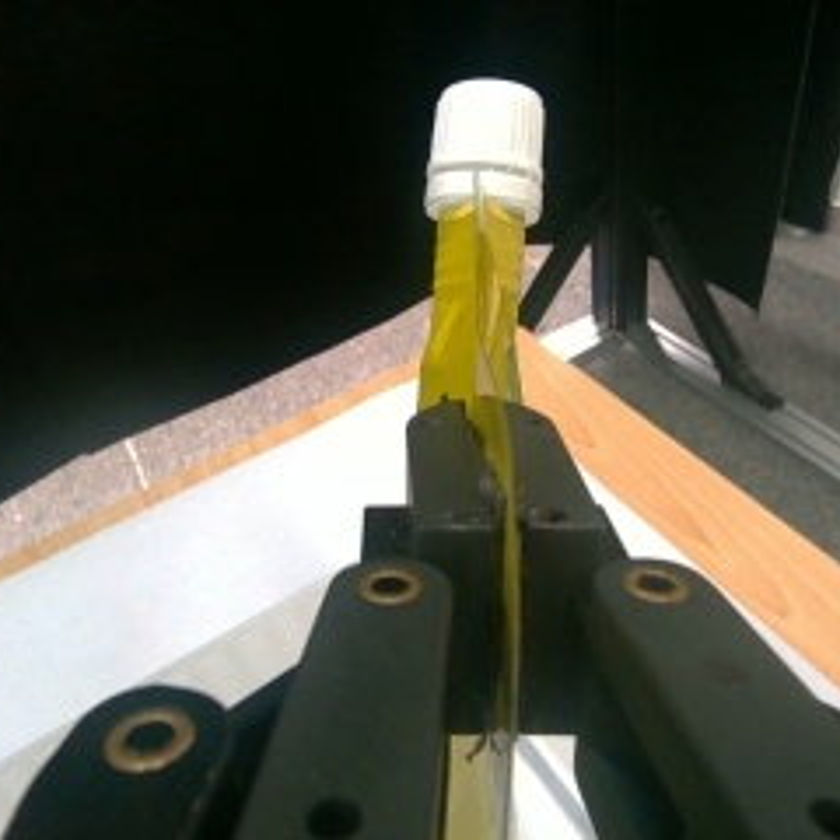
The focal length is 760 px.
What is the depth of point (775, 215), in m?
1.20
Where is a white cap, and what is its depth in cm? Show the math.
Location: (488, 113)
Edges: (432, 145), (540, 153)
Apparent span = sqrt((540 - 432)**2 + (153 - 145)**2) = 108 px
True span ~ 1.8 cm
Depth = focal length * true span / apparent span = 760 * 1.8 / 108 = 12.7 cm
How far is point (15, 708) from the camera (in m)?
0.37
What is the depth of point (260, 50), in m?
1.08
